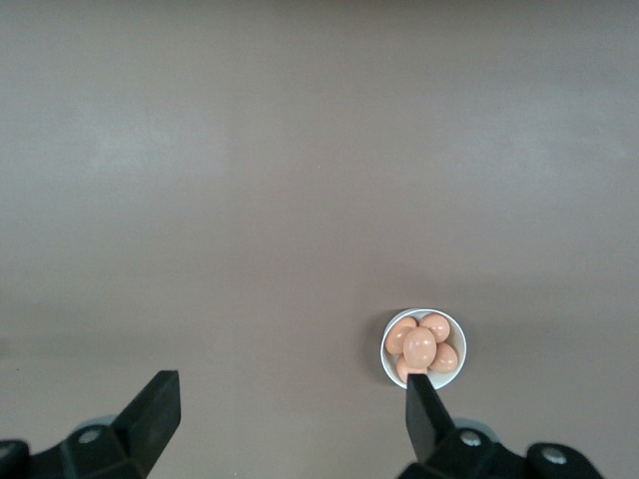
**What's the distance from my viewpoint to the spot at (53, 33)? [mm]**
Roughly 519 millimetres.

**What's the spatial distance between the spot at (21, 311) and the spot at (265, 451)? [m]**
Around 0.418 metres.

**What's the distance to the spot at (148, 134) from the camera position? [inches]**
21.1 inches or so.

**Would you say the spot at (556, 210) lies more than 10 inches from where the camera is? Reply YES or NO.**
YES.

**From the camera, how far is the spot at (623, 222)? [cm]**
Roughly 56.3 centimetres.

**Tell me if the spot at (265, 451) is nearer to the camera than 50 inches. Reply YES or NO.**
YES.

